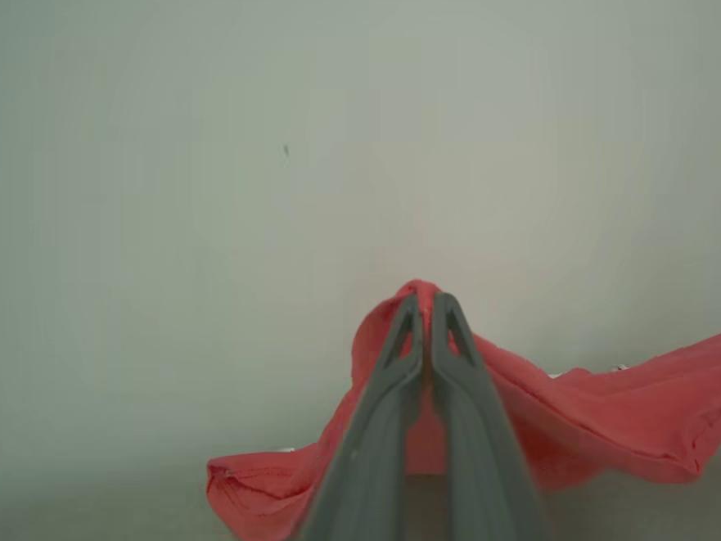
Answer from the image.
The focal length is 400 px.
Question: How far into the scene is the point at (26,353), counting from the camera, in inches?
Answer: 16.5 inches

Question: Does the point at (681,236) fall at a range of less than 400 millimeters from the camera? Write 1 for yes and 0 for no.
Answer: 0

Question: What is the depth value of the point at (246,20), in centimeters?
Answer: 38.1 centimeters

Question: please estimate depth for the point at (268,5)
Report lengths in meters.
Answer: 0.381 meters

